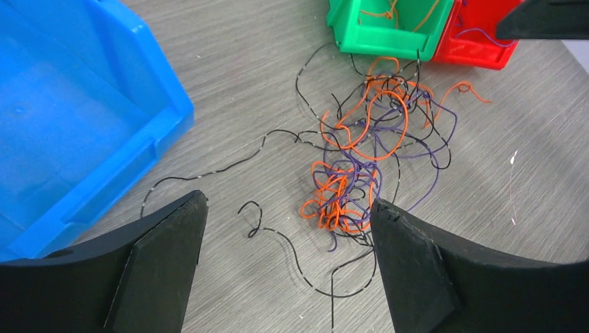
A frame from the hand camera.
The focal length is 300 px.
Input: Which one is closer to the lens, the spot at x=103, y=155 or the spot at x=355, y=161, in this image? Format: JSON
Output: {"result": "spot at x=103, y=155"}
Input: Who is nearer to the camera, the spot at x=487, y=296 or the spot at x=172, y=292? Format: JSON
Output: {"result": "spot at x=487, y=296"}
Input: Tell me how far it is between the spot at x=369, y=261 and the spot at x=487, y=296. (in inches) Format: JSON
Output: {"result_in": 9.5}
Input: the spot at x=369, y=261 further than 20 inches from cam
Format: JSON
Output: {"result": false}
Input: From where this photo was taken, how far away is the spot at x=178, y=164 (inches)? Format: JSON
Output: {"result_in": 10.4}
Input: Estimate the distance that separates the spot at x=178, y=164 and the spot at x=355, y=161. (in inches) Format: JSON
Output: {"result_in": 6.5}
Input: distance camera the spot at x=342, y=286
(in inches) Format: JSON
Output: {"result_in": 10.8}
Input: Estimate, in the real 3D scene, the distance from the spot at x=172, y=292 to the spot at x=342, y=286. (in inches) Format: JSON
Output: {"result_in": 7.8}
